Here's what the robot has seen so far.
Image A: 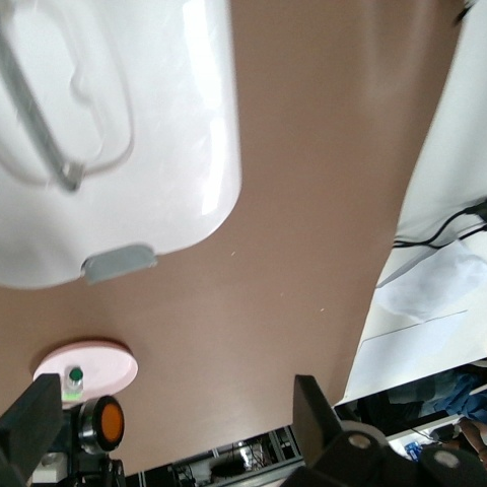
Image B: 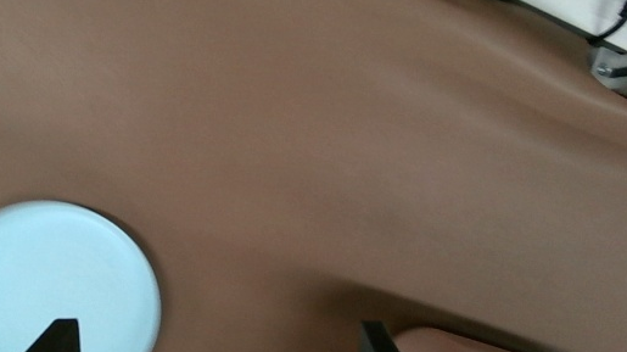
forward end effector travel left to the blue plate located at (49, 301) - 25.2 centimetres
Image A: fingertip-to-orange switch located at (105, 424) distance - 25.9 centimetres
